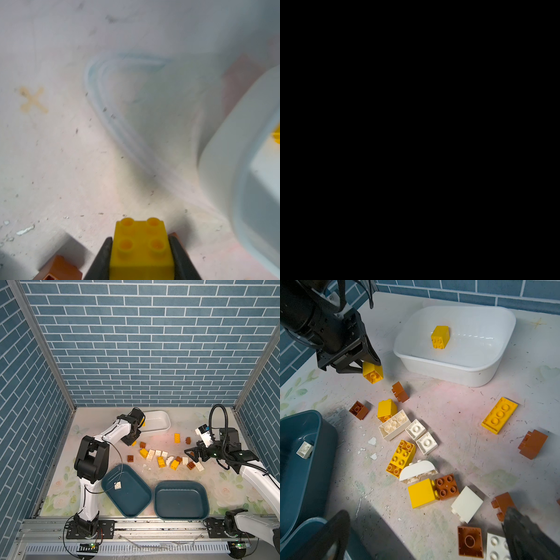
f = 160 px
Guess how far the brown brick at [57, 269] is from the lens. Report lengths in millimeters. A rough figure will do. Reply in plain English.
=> I'd say 128 mm.
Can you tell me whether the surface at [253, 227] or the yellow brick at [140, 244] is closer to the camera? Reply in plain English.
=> The yellow brick at [140, 244], it seems.
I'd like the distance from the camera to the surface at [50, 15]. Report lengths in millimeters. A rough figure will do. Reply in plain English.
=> That's 126 mm.
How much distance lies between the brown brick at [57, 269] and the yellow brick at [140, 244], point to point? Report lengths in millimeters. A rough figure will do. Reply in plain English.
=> That's roughly 104 mm.
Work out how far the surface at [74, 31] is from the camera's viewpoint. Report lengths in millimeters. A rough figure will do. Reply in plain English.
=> The depth is 129 mm.
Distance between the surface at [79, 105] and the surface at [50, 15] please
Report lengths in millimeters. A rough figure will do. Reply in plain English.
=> Close to 64 mm.
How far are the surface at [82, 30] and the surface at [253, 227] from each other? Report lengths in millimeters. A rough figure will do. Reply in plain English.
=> approx 249 mm
